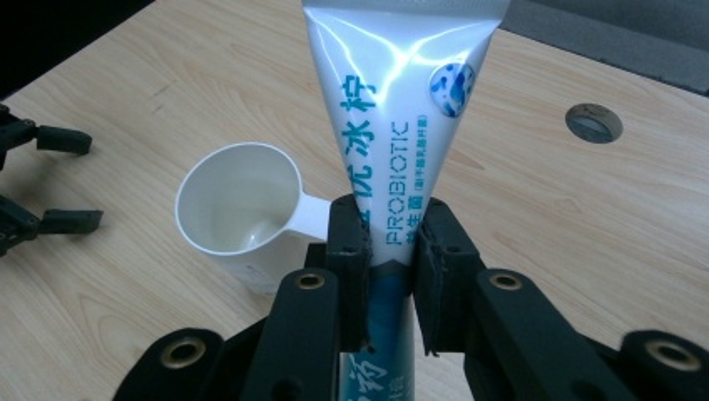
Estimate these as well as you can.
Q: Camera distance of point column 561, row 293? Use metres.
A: 0.264
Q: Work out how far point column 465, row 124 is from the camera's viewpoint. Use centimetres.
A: 34.6
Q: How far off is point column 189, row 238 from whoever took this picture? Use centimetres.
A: 20.2
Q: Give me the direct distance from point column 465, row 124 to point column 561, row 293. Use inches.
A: 6.6
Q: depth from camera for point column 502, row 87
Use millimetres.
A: 366
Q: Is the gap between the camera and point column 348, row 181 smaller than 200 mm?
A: No
